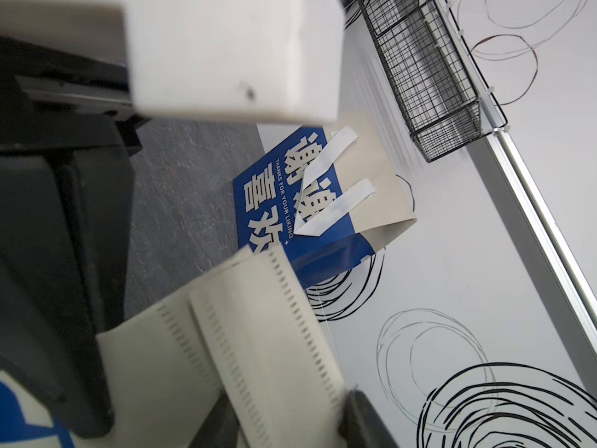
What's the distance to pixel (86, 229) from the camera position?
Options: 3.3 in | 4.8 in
3.3 in
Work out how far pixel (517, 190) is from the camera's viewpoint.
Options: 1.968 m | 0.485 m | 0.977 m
0.485 m
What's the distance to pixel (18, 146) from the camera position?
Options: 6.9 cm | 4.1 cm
6.9 cm
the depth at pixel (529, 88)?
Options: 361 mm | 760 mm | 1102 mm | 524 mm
524 mm
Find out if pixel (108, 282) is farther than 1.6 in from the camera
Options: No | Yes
Yes
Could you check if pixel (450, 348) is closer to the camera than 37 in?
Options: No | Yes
Yes
